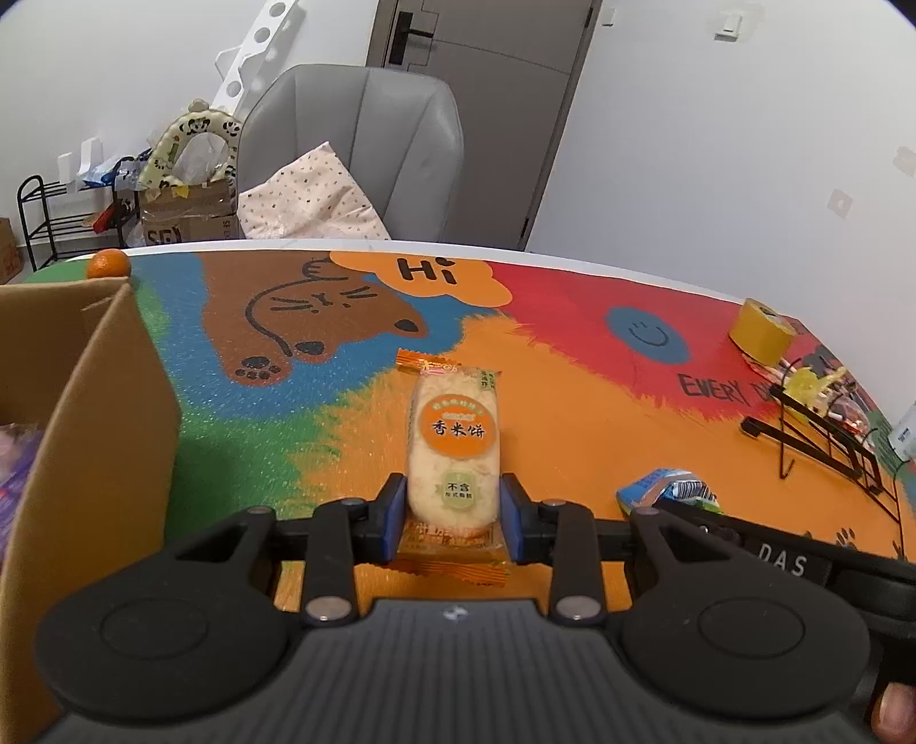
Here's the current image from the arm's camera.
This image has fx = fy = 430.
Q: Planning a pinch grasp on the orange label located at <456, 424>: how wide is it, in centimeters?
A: It's about 3 centimeters across.
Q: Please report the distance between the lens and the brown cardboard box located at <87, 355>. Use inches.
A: Estimated at 4 inches.
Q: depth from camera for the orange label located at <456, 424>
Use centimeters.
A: Approximately 16 centimeters.
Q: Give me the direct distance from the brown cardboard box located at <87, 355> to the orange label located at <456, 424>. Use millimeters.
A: My estimate is 132 millimeters.
